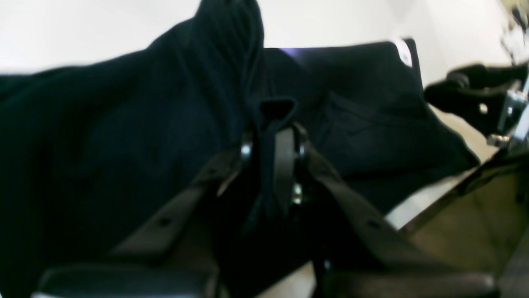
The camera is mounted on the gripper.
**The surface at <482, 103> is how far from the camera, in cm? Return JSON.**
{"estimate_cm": 23.1}

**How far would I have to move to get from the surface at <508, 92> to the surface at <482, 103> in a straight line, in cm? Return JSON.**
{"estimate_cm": 2.5}

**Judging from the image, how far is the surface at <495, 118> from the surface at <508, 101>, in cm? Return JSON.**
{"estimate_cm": 2.0}

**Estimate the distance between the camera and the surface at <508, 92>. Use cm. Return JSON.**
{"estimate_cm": 20.6}

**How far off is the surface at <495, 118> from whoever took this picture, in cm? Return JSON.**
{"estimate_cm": 22.1}

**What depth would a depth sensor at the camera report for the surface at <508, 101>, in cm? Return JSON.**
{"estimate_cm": 20.7}

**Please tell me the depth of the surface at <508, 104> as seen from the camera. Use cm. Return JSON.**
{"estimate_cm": 20.8}

